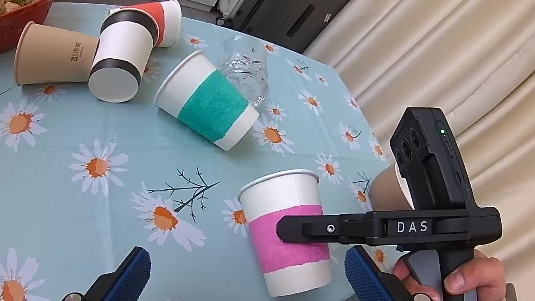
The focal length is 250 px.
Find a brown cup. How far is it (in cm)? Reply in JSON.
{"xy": [64, 63], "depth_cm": 16.8}
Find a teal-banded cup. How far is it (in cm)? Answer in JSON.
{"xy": [196, 95], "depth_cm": 21.4}
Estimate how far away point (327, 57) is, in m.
1.147
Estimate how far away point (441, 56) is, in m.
0.672
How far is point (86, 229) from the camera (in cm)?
16.0
